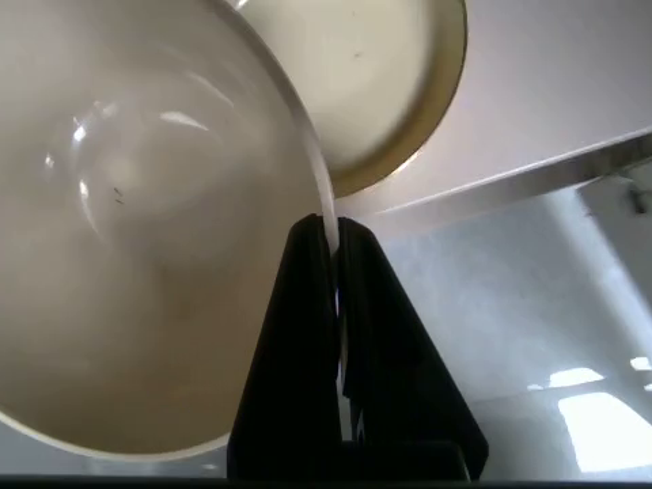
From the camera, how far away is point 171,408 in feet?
0.49

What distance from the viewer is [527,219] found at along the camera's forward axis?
2.009 ft

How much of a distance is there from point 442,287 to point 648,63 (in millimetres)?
444

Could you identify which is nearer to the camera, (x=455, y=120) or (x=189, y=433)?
(x=189, y=433)

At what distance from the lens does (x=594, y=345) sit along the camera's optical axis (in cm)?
58.8

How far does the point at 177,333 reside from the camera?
6.76 inches

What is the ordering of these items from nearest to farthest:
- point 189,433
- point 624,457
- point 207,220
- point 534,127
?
point 189,433 < point 207,220 < point 534,127 < point 624,457

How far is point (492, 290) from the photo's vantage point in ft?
2.03

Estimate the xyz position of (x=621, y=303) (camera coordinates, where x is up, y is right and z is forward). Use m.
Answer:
(-0.074, 0.369, 0.581)

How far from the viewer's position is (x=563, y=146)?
0.22 meters

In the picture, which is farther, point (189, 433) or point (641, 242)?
point (641, 242)

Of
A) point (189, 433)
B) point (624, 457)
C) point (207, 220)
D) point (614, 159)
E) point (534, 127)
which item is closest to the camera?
point (189, 433)

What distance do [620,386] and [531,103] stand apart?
0.51 metres

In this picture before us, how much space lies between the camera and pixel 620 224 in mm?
440

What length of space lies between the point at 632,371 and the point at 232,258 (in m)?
0.60

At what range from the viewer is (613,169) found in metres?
0.40

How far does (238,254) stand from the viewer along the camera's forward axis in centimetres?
17.4

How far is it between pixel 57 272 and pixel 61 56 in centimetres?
8.1

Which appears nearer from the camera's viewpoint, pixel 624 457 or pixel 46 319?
pixel 46 319

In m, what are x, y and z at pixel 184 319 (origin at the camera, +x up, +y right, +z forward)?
(-0.030, -0.057, 0.174)

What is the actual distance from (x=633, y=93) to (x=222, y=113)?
0.629 ft

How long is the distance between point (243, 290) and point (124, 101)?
8.7 centimetres

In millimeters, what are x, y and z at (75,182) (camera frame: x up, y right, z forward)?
(25, -102, 175)
